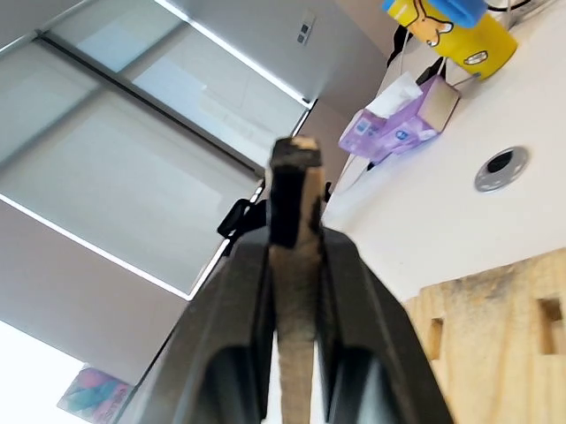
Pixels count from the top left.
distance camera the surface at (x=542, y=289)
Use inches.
6.7 in.

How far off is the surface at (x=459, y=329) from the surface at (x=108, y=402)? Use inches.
66.8 in.

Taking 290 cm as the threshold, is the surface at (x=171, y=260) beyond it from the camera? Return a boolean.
False

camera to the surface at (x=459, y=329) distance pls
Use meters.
0.206 m.

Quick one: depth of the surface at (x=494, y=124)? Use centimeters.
34.2 cm.

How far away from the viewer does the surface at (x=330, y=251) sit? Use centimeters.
7.7 cm.

